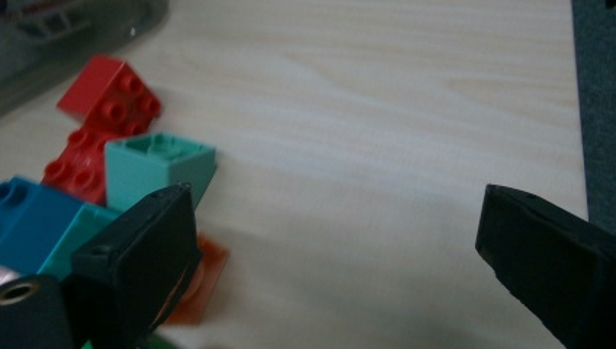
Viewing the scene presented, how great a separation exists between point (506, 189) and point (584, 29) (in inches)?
48.32

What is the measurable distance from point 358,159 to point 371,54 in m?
0.065

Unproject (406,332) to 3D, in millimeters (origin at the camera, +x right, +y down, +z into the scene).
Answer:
(36, 56, 113)

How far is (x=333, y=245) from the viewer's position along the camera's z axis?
0.129 m

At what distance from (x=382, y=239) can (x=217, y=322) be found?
73 millimetres

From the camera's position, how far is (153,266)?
6.8 centimetres

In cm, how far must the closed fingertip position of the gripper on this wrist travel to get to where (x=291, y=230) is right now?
3.1

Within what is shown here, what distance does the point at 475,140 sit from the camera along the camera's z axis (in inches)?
5.59

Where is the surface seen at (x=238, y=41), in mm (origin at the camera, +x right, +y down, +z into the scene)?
(-40, -80, 187)

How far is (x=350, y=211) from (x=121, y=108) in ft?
0.375

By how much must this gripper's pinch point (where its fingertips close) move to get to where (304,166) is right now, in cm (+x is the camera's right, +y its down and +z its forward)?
(-1.0, -1.2, 3.4)

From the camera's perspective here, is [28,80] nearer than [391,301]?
No

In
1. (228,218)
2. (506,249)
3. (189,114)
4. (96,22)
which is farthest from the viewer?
(96,22)

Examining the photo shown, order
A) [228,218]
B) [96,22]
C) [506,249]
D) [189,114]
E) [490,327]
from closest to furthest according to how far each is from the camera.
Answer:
[506,249], [490,327], [228,218], [189,114], [96,22]

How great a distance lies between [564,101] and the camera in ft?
0.477

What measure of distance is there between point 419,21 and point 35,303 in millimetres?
198

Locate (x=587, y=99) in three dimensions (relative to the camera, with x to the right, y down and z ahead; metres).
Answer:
(0.742, -0.200, 0.827)

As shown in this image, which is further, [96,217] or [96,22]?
[96,22]

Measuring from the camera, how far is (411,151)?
14.3 centimetres

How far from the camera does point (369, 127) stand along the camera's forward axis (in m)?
0.151

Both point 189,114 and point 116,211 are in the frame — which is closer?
point 116,211

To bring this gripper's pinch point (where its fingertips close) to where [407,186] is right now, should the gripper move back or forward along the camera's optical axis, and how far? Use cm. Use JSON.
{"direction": "forward", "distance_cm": 2.4}

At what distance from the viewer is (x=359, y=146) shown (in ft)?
0.485

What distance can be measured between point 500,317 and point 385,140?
8.3cm

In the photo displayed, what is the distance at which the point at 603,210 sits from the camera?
27.81 inches

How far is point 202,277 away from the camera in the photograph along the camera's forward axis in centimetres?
12.1

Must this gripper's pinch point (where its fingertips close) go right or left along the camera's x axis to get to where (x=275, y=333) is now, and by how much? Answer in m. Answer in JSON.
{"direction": "left", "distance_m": 0.021}
